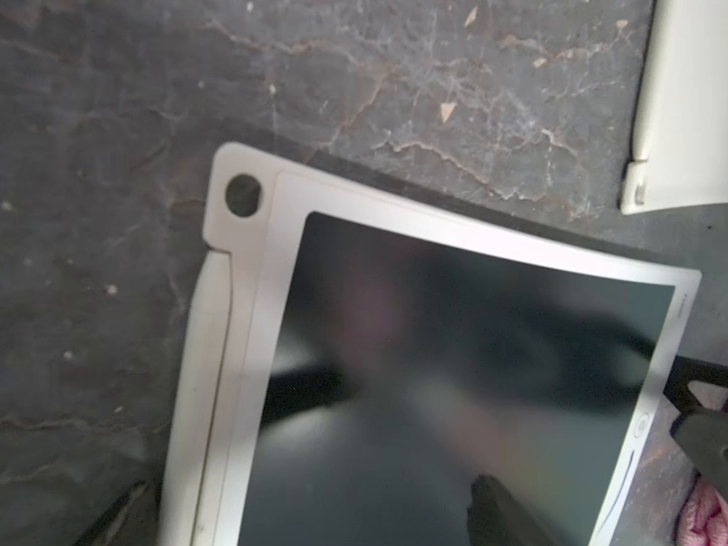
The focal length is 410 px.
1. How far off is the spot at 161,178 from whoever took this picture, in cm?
It's about 7.8 cm away.
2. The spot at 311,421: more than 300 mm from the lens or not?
no
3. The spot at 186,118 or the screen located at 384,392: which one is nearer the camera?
The closer one is the spot at 186,118.
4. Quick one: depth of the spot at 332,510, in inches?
4.6 in, roughly.
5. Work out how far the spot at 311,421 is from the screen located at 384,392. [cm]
Looks like 2.4 cm.
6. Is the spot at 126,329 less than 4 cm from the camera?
no
